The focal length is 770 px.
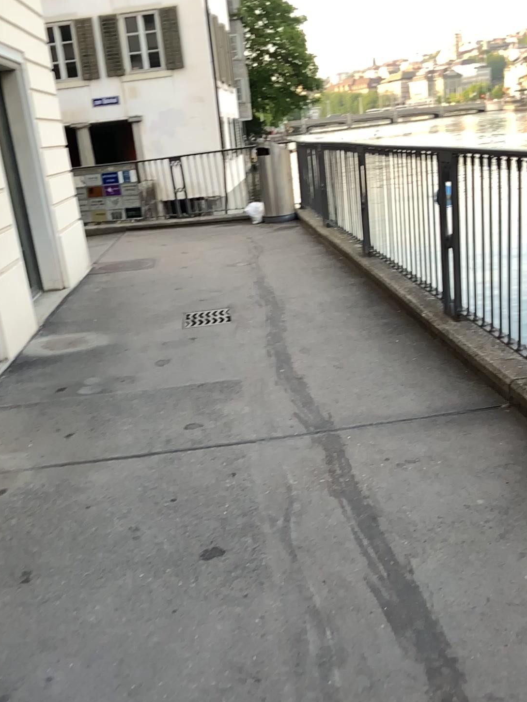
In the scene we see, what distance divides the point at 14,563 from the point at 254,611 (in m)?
0.94

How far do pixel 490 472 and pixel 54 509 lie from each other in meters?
1.73

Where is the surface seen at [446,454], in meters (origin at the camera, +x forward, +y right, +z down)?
(3.17, 0.75, 0.43)

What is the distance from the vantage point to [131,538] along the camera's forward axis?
2.79m

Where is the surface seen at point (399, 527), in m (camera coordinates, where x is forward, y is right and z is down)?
(2.67, 0.47, 0.61)

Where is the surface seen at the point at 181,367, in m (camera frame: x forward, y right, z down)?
(4.75, -0.50, 0.10)

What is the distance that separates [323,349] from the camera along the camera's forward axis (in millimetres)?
4770

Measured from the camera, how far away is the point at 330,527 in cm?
273

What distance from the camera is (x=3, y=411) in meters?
4.29

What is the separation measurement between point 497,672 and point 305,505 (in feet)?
3.58

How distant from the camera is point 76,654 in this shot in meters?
2.18

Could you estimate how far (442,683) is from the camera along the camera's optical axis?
1.91 m

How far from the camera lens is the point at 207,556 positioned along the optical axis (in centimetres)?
262

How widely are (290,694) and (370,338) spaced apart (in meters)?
3.16

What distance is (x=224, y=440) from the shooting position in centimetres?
360

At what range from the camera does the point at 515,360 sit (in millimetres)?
3653
